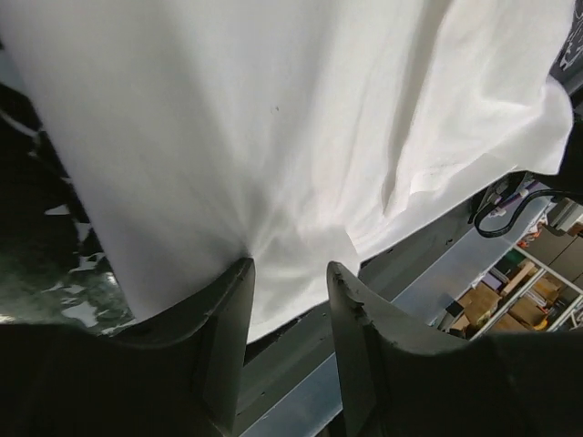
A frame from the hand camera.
1. How far away does pixel (461,23) sit from the point where this was shot? (in cm) Number only.
13.3
2. Depth check: is pixel (427,412) in front of pixel (283,140) from the camera's point of view? True or false?
true
3. What's the range from the camera to pixel (117,42)? (in cm) Number only.
7.2
4. How far does the camera sit from pixel (488,381)? (in cm) Number only.
3.3
5. Let me know the depth of pixel (173,295). (in cm) Number only.
13.2
6. dist pixel (456,62) to pixel (427,412)? (in cm) Number only.
14.6
